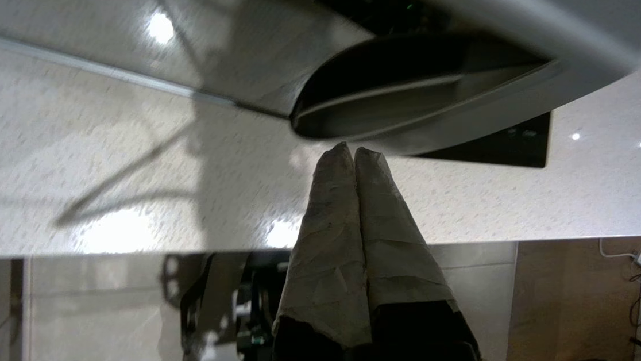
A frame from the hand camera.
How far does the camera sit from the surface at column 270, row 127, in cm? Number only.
36.7

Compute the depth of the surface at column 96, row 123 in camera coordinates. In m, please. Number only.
0.312

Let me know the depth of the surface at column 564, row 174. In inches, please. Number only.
20.8

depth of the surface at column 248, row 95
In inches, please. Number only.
14.1

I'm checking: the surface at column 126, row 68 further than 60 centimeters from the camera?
No.

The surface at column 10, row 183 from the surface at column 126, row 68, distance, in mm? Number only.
129

